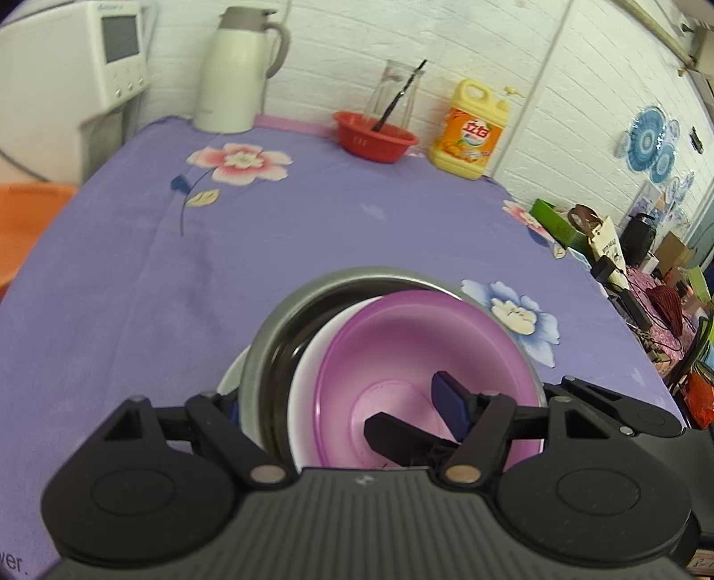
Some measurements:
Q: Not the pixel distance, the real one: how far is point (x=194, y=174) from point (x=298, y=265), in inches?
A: Close to 8.7in.
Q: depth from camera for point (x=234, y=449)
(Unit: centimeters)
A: Its depth is about 6.7cm.
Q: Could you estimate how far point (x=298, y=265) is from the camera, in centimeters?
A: Around 30.5cm.
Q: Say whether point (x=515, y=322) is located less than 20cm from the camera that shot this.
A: no
